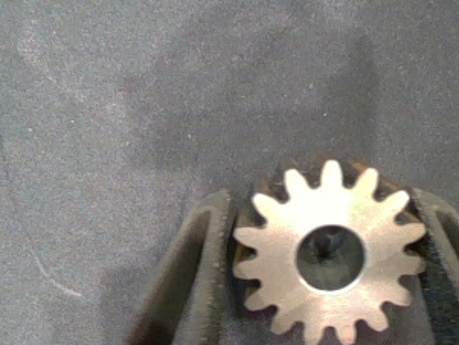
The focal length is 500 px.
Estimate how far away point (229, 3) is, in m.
0.116
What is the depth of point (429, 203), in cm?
11.0
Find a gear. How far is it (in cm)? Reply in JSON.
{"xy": [331, 263], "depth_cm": 11.7}
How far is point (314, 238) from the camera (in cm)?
11.9
